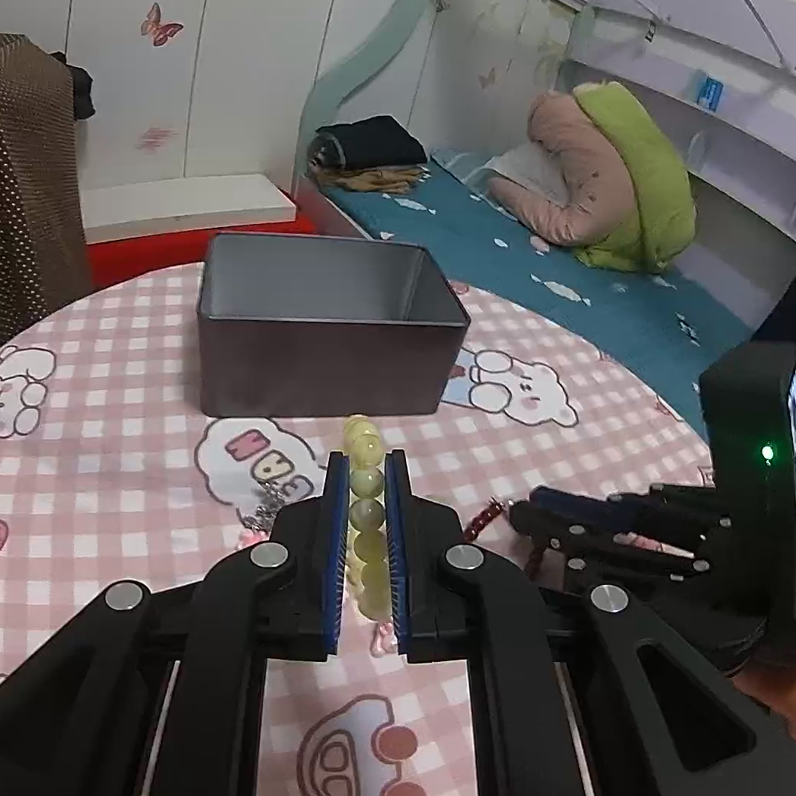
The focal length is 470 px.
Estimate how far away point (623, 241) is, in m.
1.30
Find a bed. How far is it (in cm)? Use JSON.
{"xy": [559, 263], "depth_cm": 128.9}
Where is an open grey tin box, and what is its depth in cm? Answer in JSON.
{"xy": [326, 324], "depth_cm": 22.9}
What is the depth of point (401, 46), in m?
1.39
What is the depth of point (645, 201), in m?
1.23
